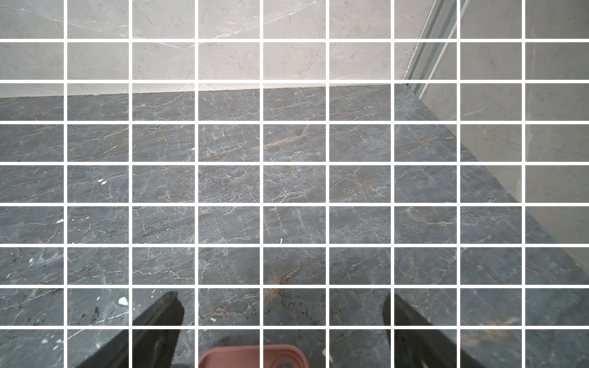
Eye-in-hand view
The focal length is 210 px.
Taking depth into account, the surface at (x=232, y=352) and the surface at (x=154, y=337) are 3 in apart.
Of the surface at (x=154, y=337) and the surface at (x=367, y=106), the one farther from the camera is the surface at (x=367, y=106).
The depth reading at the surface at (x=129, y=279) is 7 in.
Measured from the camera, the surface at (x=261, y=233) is 8 in away.
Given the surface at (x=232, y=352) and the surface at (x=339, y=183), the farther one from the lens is the surface at (x=339, y=183).
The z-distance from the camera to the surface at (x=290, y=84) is 16 in.
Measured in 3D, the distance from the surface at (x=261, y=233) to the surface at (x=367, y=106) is 11 in.
